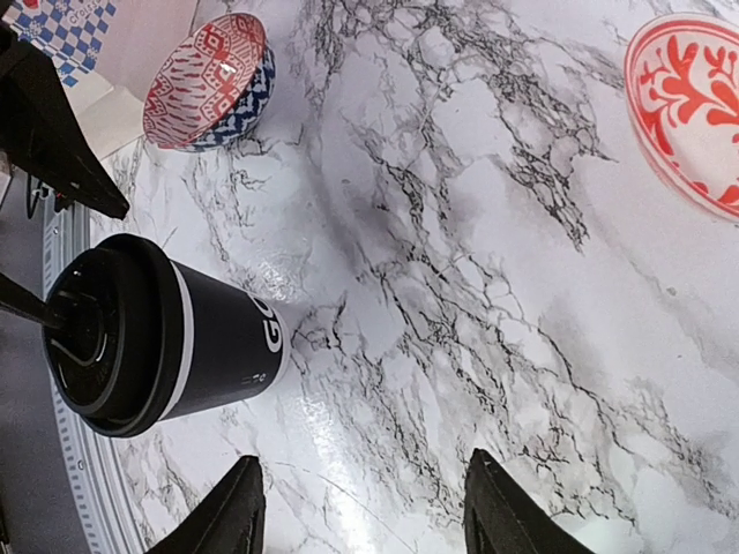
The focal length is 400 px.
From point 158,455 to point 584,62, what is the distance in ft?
1.354

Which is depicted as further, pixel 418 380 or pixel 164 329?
pixel 418 380

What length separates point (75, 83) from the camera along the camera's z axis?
0.250 metres

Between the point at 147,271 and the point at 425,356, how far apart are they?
14.2 cm

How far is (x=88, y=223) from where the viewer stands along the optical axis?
0.361 meters

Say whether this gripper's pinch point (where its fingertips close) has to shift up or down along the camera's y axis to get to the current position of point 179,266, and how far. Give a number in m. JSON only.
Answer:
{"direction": "up", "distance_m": 0.055}

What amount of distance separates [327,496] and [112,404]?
0.140 m

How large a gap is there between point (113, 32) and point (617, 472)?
48.2cm

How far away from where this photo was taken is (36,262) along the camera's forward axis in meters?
0.409

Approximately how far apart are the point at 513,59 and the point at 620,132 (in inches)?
3.26

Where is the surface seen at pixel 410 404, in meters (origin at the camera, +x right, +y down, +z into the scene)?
(0.027, 0.069, 0.204)

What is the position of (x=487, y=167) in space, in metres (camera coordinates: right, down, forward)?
(0.072, -0.060, 0.212)

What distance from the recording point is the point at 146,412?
13.0cm

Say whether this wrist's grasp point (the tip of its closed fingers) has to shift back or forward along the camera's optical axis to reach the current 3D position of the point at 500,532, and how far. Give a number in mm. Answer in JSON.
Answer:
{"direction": "back", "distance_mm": 26}

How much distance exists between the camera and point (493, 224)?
20.5cm

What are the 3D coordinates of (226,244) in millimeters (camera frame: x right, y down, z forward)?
(-95, -22, 272)

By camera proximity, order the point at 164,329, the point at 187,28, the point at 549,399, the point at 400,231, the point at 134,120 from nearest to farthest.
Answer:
the point at 164,329 < the point at 549,399 < the point at 400,231 < the point at 134,120 < the point at 187,28

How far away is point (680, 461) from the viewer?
0.468ft

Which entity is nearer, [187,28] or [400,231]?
[400,231]

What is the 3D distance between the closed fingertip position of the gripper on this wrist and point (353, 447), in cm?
12.6

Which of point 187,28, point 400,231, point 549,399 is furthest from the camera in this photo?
point 187,28

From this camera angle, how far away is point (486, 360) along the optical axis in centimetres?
19.4

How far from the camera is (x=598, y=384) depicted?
0.556 feet

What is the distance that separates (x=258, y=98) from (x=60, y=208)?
344mm

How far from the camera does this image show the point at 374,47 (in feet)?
0.849

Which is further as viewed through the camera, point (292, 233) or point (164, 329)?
point (292, 233)

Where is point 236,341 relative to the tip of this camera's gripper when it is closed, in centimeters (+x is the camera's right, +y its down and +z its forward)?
(-5.9, -2.1, 8.5)
